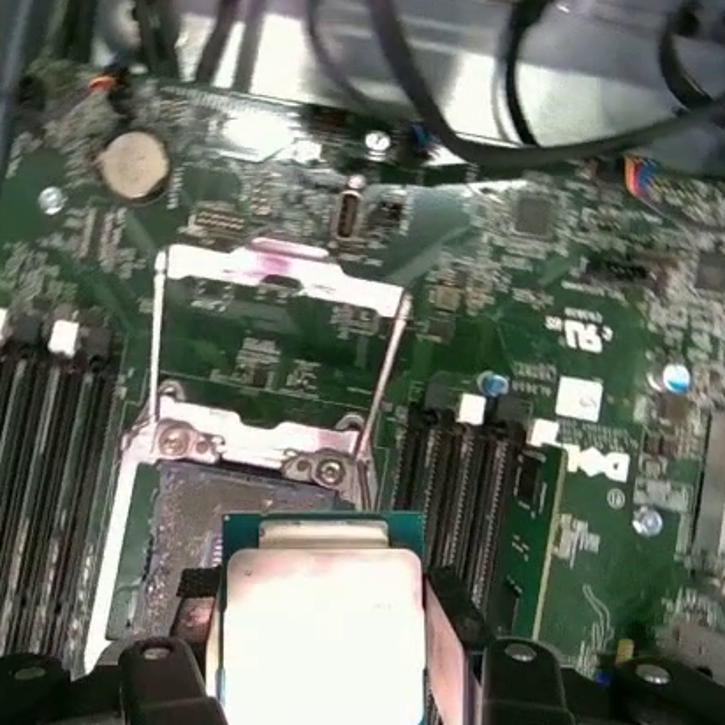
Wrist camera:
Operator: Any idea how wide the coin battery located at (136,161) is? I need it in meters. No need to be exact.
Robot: 0.02 meters
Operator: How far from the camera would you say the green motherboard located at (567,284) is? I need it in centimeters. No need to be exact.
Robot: 21 centimeters
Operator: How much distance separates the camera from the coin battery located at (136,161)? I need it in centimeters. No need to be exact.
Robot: 21 centimeters
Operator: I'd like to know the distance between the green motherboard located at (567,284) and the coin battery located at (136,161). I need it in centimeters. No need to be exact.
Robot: 14 centimeters
